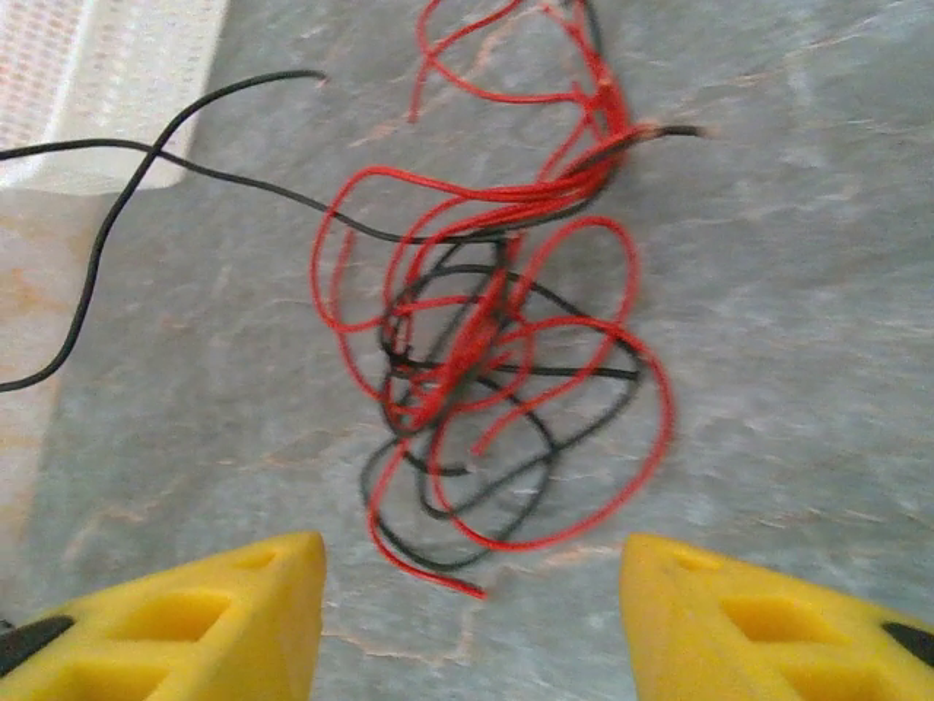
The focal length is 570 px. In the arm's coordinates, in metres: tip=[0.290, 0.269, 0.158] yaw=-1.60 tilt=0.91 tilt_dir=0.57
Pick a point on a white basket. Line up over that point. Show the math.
White basket: pixel (98, 69)
Going straight down, the gripper lands at: (700, 525)
Error right in the image: about -0.336 m
Error up in the image: about 0.288 m
Image right, in the arm's axes = (cos(yaw), sin(yaw)) = (cos(-1.60), sin(-1.60)) = (-0.029, -1.000)
Image up, in the arm's axes = (-sin(yaw), cos(yaw)) = (1.000, -0.029)
Move = error right * image right + error up * image up = -0.336 * (-0.029, -1.000) + 0.288 * (1.000, -0.029) = (0.298, 0.328) m
New position = tip + move = (0.290, 0.269) + (0.298, 0.328) = (0.588, 0.597) m
Distance to move = sqrt(0.298^2 + 0.328^2) = 0.443 m
Lined up before the move (within 0.02 m)? 0.443 >= 0.02, so no
